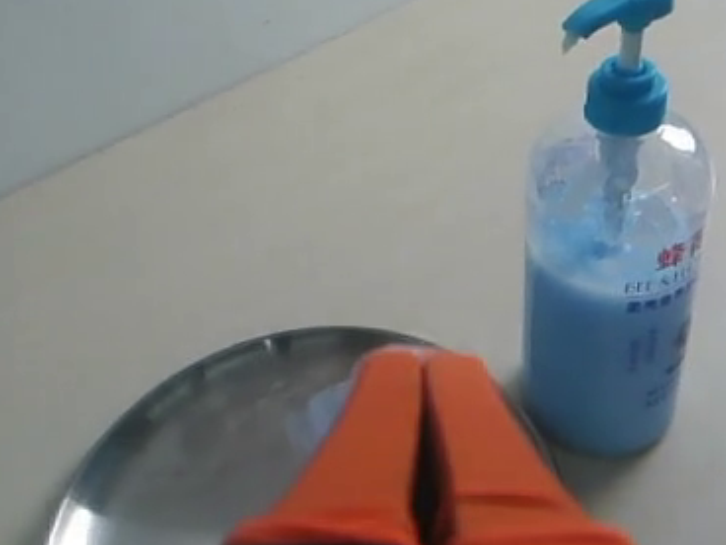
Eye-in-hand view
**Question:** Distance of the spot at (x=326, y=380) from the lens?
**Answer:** 56.7 cm

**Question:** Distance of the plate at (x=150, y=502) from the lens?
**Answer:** 52.3 cm

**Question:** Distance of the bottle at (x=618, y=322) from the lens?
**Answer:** 45.4 cm

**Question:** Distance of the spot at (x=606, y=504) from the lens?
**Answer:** 50.1 cm

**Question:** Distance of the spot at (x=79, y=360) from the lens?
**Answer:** 60.3 cm

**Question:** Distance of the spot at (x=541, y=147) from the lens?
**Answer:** 45.1 cm

